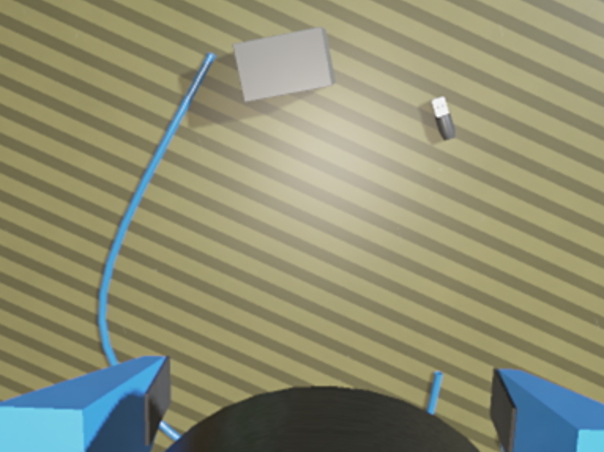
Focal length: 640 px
What vertical offset, in the gripper frame, lies between the plug and the gripper's approach axis? -> The plug is 1.5 inches up.
Closer to the jaws, the block or is it pixel (x=486, y=411)? -> The block is the nearer one.
Would the hand remain short of the plug following a 8.2 inches forward move along its axis? -> yes
How much farther forward along the approach axis is pixel (x=339, y=181) than the fingertips? -> 12.2 inches.
The plug: left or right of the hand? -> Going by the photo, right.
